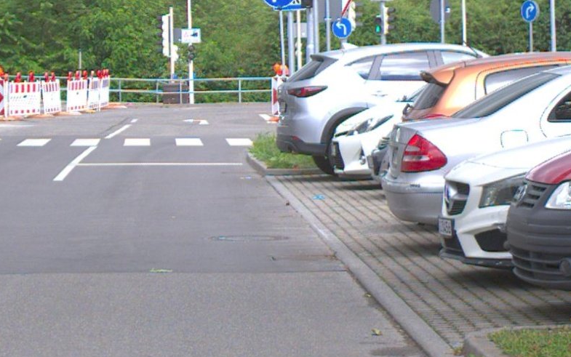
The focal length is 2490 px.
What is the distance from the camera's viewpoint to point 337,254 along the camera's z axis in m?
20.2

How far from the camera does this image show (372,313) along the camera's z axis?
15.7 metres

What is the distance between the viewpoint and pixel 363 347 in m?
13.9

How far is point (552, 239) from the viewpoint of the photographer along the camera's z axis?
1370 cm

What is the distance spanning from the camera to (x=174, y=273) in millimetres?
18393

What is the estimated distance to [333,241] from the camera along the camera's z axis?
21.7 meters

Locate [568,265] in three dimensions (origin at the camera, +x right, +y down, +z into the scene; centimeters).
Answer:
(155, 47, 1376)

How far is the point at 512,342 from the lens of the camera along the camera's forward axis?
12.9 m

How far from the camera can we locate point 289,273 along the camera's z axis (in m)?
18.5

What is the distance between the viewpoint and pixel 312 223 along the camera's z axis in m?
23.9
